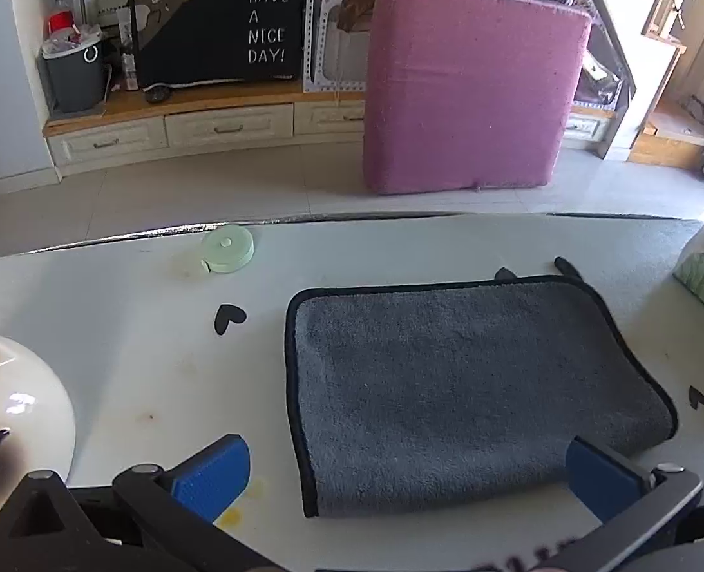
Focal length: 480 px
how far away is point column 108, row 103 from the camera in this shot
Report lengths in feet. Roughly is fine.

That's 5 feet.

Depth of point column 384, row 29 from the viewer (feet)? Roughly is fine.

Roughly 4 feet from the viewpoint.

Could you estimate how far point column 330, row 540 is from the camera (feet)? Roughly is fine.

Depth: 1 foot.

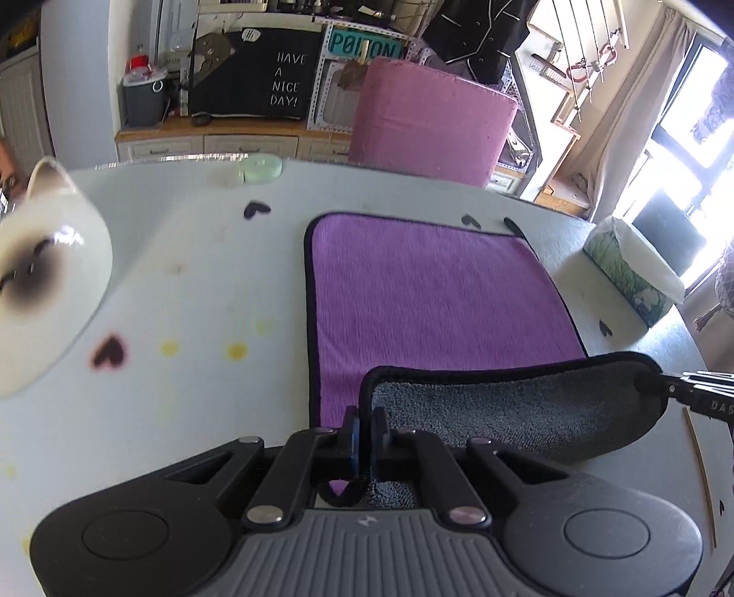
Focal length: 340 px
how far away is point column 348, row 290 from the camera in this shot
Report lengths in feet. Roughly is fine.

That's 1 foot.

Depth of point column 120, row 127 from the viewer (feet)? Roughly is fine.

Roughly 4 feet from the viewpoint.

